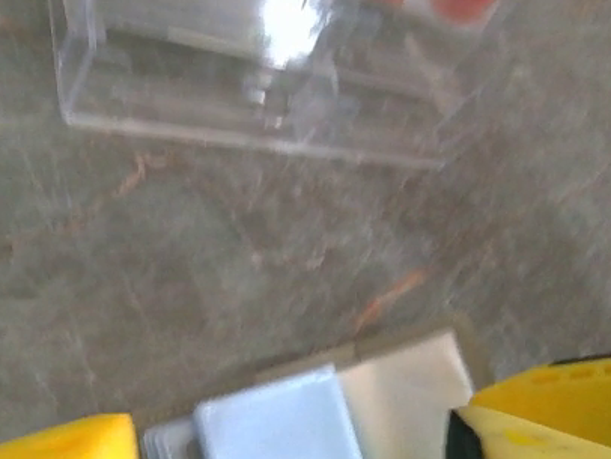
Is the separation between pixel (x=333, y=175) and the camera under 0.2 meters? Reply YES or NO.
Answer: NO.
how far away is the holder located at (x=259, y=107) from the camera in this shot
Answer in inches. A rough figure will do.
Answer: 10 inches.
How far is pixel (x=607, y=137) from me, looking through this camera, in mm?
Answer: 472 millimeters.
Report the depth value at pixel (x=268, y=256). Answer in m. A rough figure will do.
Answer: 0.22 meters.
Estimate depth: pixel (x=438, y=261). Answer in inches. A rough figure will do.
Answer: 11 inches.
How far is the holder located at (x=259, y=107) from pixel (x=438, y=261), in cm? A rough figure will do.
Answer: 11 centimeters.
